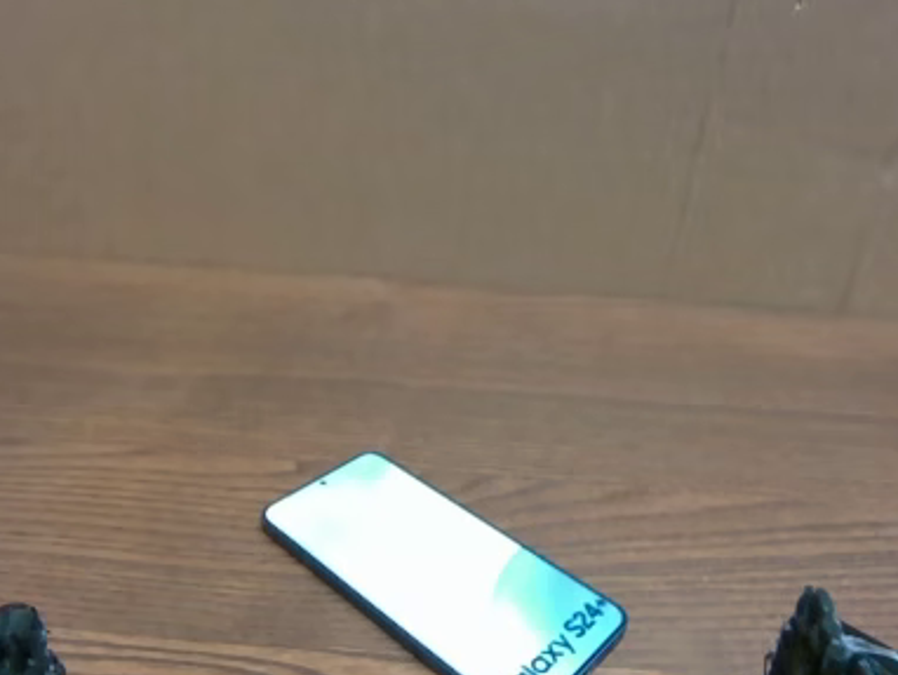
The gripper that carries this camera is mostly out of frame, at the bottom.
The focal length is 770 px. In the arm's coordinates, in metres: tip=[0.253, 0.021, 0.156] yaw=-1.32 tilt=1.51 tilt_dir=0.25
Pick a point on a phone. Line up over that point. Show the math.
Phone: at (483, 607)
Where the gripper would land: below the picture
Offset right in the picture ~ 0.036 m
Offset up in the picture ~ 0.159 m
Picture right, in the arm's axes = (cos(yaw), sin(yaw)) = (cos(-1.32), sin(-1.32)) = (0.248, -0.969)
Picture up, in the arm's axes = (-sin(yaw), cos(yaw)) = (0.969, 0.248)
Move = offset right * picture right + offset up * picture up = 0.036 * (0.248, -0.969) + 0.159 * (0.969, 0.248) = (0.163, 0.005) m
Target = tip + move = (0.253, 0.021) + (0.163, 0.005) = (0.416, 0.026) m
Length of the move = sqrt(0.163**2 + 0.005**2) = 0.163 m
Lined up before moving (within 0.02 m)? 0.163 >= 0.02, so no
